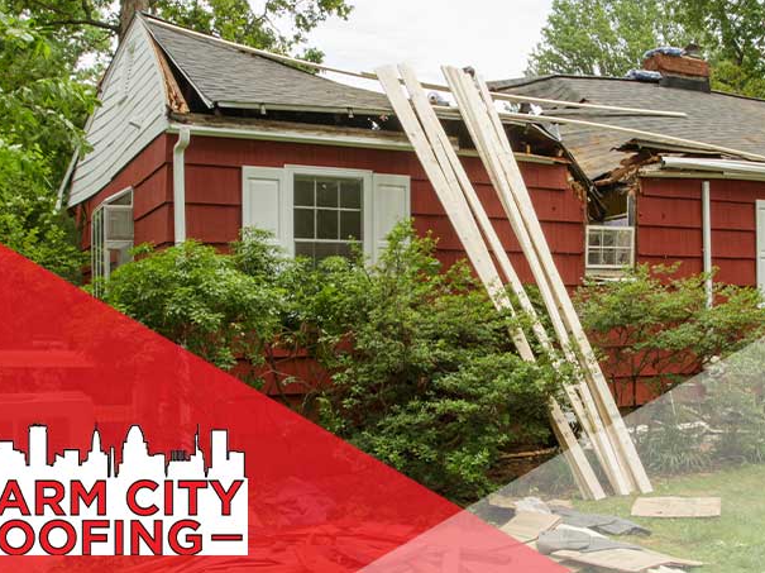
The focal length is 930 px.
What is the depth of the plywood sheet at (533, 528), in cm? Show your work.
Endpoints: (499, 529), (560, 518)
Physical size ~ 37.1 cm
Size in the image = sqrt((560 - 499)**2 + (529 - 518)**2) = 62 px
Distance from the camera = focal length * physical size / size in the image = 930 * 37.1 / 62 = 556.5 cm
